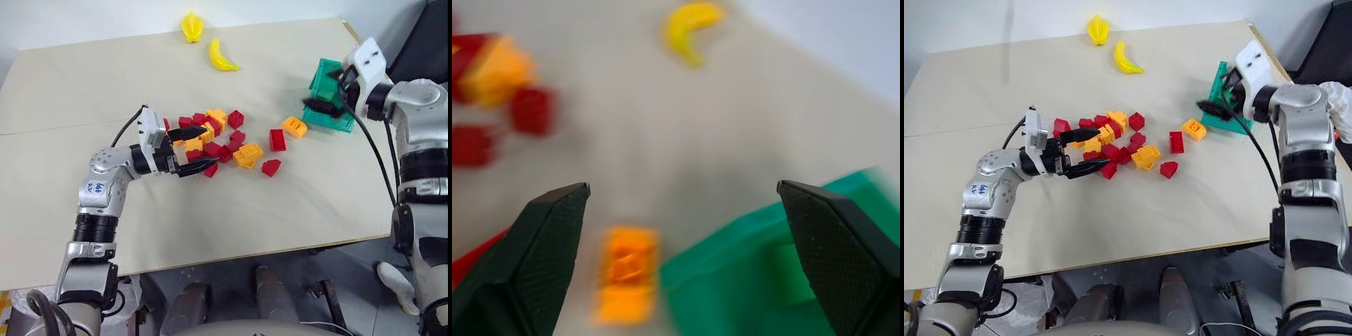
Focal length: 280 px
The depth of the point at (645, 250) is 0.176 m.
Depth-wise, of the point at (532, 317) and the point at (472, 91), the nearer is the point at (532, 317).
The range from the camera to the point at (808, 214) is 0.083 m.
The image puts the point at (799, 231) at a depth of 0.090 m.
